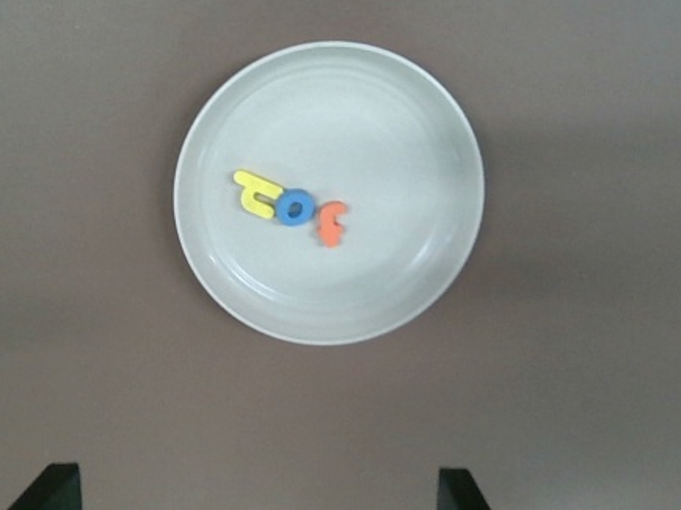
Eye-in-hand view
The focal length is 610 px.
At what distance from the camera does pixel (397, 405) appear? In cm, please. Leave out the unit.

47.2

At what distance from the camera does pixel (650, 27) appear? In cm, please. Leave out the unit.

40.3

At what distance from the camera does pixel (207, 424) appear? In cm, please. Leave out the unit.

45.7

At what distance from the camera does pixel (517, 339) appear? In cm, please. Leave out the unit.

46.6

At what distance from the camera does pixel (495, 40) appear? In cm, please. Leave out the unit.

39.3

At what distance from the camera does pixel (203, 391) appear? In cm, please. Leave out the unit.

44.8

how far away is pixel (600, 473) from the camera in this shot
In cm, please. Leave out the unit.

51.8

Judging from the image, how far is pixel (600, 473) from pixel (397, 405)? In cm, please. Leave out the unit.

19.2

